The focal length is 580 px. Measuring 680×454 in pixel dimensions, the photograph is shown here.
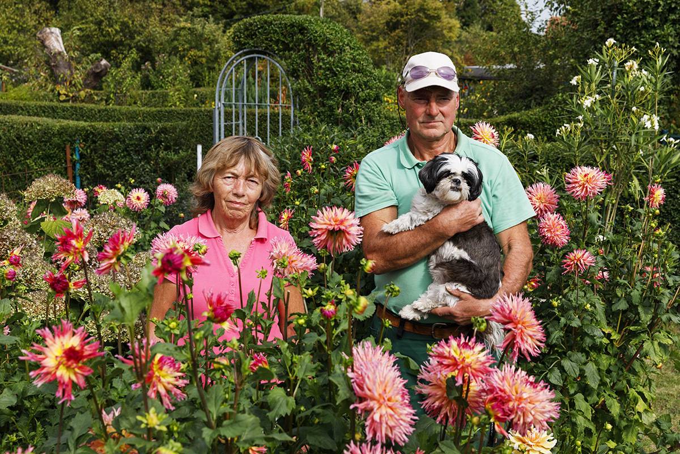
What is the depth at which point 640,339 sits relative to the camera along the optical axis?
285 cm

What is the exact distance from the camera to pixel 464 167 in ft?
6.79

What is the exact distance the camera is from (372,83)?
766cm

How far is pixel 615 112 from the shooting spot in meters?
3.29

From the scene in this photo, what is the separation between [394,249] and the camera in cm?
208

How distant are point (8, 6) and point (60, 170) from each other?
21.1 m

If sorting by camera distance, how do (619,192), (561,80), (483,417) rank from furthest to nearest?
(561,80)
(619,192)
(483,417)

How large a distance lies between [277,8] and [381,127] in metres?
29.6

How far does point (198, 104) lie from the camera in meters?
19.7

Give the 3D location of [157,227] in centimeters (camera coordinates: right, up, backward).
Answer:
(-140, -1, -449)

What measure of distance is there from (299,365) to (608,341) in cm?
225

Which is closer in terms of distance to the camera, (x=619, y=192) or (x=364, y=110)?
(x=619, y=192)

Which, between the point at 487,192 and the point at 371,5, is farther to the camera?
the point at 371,5

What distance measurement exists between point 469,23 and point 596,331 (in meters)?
44.5

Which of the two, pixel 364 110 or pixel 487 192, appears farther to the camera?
pixel 364 110

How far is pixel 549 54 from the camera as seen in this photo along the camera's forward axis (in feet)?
44.7

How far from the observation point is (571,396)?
2.84 m

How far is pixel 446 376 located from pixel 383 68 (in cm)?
1583

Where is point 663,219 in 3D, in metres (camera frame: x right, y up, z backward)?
(3.53, 0.08, -6.38)

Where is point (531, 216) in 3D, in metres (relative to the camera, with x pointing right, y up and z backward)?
(0.73, 0.04, -2.21)

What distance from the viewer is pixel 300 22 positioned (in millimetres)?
8016

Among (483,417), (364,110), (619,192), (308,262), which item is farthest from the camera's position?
(364,110)

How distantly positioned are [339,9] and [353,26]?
5.95ft
